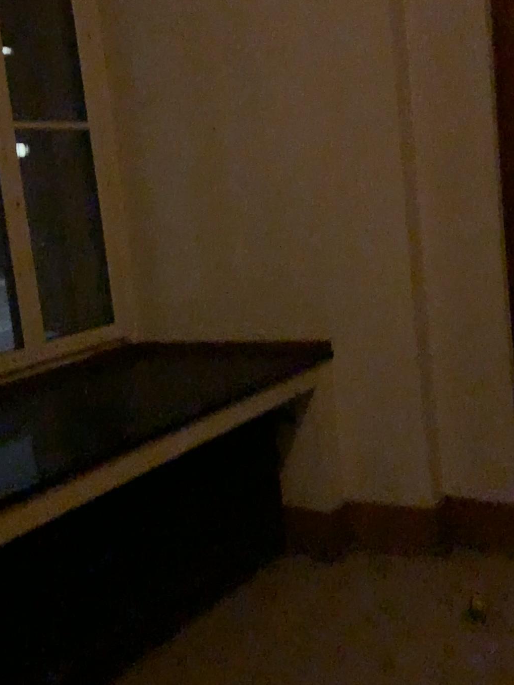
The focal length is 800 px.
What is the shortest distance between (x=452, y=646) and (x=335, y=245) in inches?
63.8

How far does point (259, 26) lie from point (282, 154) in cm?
56

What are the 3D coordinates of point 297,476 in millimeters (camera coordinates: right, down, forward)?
(180, 590, 3618)

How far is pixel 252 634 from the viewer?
9.97ft

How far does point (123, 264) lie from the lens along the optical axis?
12.8ft

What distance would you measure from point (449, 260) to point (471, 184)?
0.33 metres

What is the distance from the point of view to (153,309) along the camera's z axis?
396 centimetres

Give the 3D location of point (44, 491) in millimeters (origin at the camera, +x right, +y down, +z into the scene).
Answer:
(-603, 420, 2302)

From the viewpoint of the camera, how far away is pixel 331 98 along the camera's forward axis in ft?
10.9

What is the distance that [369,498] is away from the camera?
11.9ft

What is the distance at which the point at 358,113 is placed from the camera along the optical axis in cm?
328

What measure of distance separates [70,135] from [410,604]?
2592 millimetres

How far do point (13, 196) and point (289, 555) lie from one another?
6.38 feet

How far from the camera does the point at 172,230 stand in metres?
3.82

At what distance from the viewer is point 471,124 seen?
322 centimetres

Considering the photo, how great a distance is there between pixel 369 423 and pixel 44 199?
6.48 ft

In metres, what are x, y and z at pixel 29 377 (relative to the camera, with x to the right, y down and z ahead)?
(-0.98, 0.15, 3.46)

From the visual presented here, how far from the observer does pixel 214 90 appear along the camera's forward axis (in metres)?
3.56
